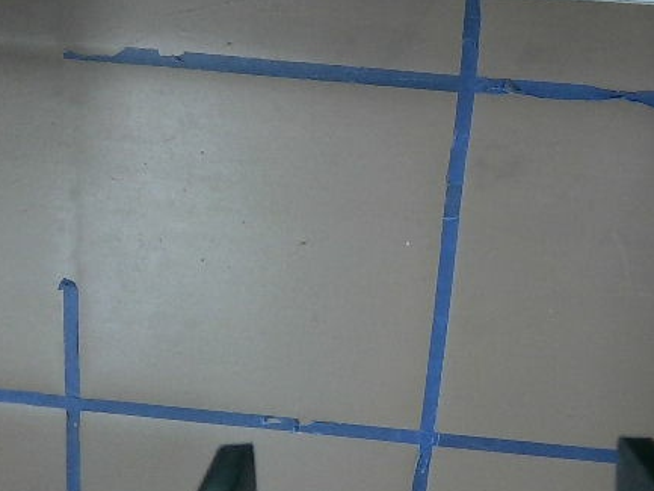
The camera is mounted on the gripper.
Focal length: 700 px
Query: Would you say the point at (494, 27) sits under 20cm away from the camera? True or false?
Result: false
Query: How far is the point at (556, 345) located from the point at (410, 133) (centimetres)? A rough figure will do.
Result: roughly 17cm
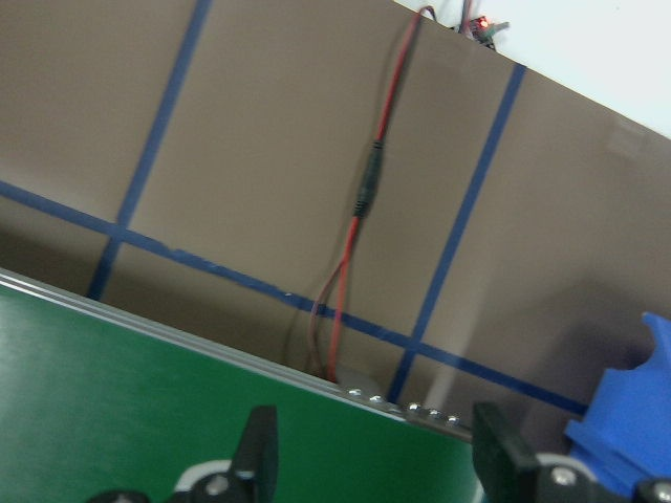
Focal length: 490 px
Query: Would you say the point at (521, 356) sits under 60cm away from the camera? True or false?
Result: true
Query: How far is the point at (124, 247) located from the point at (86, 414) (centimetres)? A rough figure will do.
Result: roughly 12cm
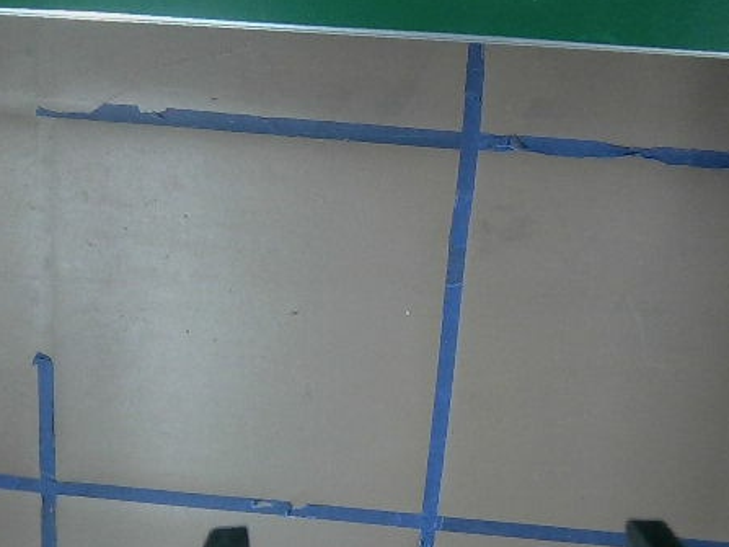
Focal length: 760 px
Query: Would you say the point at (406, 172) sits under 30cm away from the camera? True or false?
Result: false
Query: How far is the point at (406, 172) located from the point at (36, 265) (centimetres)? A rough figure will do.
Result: roughly 23cm
